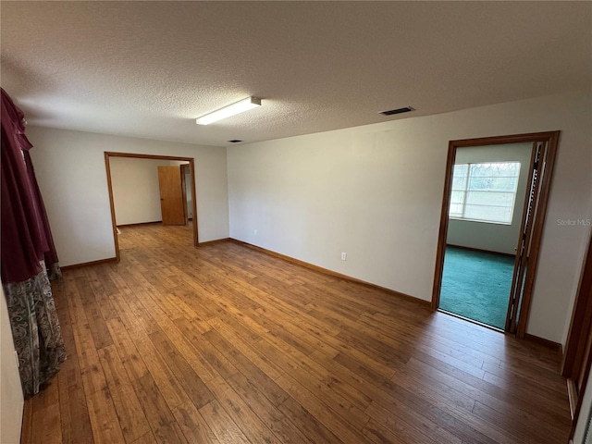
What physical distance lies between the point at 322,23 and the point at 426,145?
2.17 meters

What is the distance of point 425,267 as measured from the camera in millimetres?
2918

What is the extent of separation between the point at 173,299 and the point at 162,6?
3.02m

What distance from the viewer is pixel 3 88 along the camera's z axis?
1914mm

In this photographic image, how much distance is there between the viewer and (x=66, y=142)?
3.79 meters

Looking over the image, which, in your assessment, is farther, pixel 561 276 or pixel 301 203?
pixel 301 203

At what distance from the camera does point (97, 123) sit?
327 cm

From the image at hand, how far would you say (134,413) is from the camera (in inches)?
62.3

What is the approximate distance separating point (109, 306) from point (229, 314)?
1526mm

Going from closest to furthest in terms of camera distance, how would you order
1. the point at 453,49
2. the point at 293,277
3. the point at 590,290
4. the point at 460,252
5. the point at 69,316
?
the point at 453,49 → the point at 590,290 → the point at 69,316 → the point at 293,277 → the point at 460,252

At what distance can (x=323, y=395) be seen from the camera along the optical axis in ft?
5.65

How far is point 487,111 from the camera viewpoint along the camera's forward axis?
7.73 ft

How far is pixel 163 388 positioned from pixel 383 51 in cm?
275

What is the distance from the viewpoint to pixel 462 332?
2.47 m

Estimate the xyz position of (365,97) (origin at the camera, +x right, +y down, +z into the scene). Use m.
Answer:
(0.64, -1.14, 2.15)

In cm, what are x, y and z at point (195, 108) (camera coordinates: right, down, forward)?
(-109, -123, 254)

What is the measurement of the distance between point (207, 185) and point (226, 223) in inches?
42.2

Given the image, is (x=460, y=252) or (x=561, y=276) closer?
(x=561, y=276)

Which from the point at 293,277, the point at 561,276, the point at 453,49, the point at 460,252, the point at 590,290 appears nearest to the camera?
the point at 453,49

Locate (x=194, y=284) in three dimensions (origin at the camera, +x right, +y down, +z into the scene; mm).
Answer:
(-1526, 940, 3529)

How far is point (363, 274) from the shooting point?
352cm

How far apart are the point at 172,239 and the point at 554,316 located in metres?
6.95

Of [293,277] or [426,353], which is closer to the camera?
[426,353]
